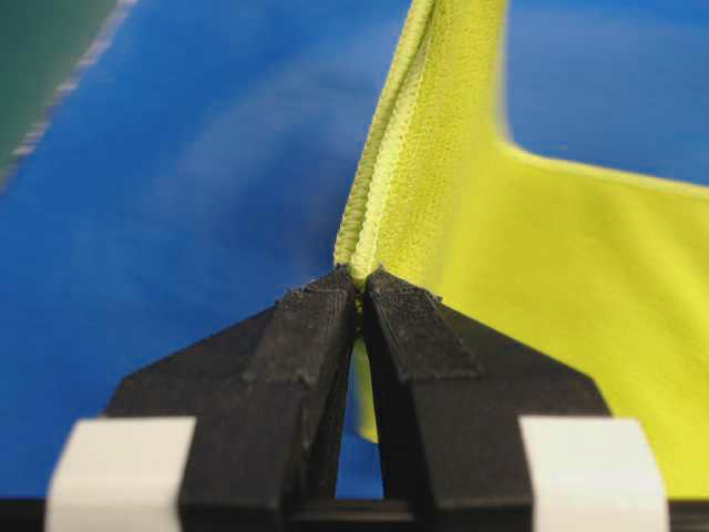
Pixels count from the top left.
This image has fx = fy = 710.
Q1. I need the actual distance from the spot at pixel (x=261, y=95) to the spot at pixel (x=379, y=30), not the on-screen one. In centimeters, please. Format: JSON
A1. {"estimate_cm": 7.1}

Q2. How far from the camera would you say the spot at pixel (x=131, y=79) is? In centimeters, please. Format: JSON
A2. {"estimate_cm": 35.4}

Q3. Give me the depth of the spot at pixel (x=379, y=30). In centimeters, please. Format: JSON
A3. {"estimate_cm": 35.9}

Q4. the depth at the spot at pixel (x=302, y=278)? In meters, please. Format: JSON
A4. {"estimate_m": 0.294}

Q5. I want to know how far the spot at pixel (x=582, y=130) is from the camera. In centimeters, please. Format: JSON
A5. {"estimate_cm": 32.0}

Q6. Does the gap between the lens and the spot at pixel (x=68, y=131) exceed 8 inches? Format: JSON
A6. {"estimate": true}

